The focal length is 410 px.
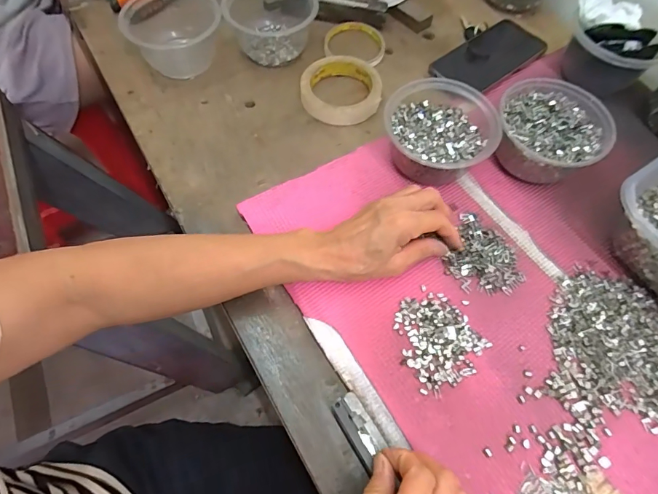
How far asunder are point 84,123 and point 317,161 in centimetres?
86.7

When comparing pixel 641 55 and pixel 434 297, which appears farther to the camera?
pixel 641 55

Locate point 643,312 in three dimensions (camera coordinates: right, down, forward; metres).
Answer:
(0.289, 0.060, 0.377)

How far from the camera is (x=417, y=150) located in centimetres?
41.1

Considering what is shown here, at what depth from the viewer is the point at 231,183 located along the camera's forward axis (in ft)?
1.490

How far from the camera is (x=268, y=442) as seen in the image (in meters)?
0.564

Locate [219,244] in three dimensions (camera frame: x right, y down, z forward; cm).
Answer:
(-9.5, -0.2, 35.5)

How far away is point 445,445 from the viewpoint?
332 mm

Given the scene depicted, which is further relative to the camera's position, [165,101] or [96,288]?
[165,101]

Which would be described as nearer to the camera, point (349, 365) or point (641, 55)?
point (349, 365)

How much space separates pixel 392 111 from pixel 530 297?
8.99 inches

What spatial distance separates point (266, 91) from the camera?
1.711ft

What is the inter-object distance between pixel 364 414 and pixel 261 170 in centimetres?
27.7

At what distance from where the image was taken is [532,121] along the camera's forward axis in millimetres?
443

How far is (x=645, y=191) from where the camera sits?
1.305 feet

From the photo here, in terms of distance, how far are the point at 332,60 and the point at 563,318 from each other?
397 mm

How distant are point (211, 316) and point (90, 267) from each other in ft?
2.525

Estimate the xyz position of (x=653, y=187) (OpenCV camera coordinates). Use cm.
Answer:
(32.0, -5.8, 40.5)

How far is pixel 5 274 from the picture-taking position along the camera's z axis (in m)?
0.284

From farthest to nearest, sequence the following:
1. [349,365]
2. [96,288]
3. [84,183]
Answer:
[84,183] → [349,365] → [96,288]

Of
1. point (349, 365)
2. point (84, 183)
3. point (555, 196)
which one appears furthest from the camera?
point (84, 183)

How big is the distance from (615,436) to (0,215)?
0.649 metres

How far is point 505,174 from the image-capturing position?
1.507 ft
